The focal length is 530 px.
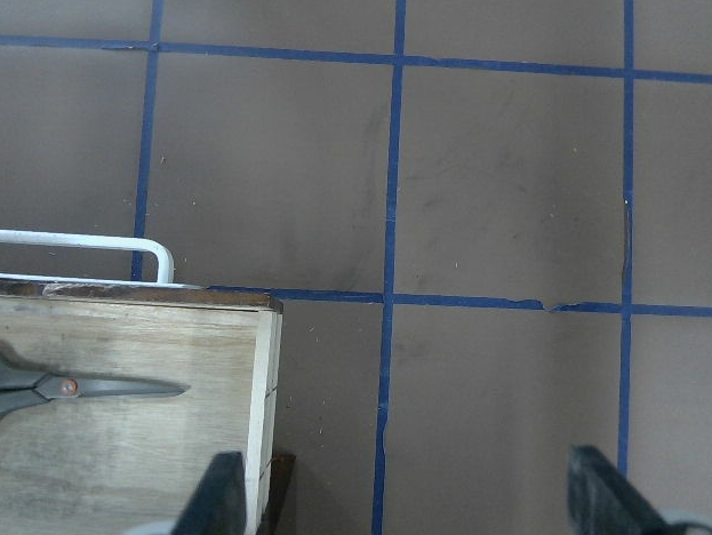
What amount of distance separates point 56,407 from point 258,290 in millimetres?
196

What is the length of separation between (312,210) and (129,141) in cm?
19.0

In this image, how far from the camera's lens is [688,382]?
52.0 centimetres

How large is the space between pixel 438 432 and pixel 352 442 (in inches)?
3.28

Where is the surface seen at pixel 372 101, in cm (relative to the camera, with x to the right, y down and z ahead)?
(1.6, -16.5, 52.8)

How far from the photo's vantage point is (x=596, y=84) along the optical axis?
0.534 m

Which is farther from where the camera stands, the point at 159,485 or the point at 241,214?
the point at 241,214

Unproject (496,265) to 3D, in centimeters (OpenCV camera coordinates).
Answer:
(13.9, -0.2, 52.2)

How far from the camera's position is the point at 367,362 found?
1.684 ft

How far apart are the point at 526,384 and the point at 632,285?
0.146 meters

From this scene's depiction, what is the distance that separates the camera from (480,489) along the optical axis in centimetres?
50.9

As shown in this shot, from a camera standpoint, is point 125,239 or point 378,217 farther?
point 378,217

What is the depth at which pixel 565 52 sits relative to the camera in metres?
0.535

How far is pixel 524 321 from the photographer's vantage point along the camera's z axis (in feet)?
1.704

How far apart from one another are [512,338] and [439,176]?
175 mm

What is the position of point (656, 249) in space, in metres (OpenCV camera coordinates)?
(0.300, -0.018, 0.526)

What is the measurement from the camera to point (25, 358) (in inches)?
15.27

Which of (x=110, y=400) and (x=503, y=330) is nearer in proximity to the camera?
(x=110, y=400)

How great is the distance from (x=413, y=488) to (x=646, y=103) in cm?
44.9

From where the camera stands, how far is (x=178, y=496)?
1.241ft

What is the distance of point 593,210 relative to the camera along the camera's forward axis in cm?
52.7
